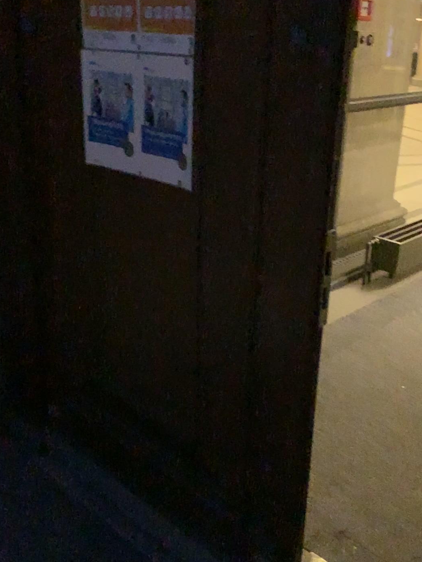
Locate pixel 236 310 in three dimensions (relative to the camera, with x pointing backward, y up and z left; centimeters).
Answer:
(-152, -7, -6)

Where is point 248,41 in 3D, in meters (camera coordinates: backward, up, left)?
(-1.29, 0.49, -0.08)

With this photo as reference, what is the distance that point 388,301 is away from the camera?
3926mm

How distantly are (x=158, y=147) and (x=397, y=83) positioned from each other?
135 inches

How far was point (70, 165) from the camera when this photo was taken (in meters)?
1.87

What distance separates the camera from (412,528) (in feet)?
7.02

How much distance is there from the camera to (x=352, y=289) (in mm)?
4096

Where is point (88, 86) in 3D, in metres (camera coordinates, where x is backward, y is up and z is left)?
(-1.72, 0.53, 0.33)

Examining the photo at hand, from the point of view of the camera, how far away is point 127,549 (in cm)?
196

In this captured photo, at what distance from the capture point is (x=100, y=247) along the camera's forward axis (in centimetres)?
186

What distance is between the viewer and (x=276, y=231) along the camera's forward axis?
1.36 metres

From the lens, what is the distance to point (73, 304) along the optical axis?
2.05m

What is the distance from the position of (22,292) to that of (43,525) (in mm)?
757

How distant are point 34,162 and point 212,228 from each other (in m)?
0.80

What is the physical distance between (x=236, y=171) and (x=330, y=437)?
5.11ft

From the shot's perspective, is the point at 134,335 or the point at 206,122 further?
the point at 134,335

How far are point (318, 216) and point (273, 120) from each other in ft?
0.73

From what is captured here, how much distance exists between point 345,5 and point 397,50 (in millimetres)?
3748

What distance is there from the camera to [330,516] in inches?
85.9
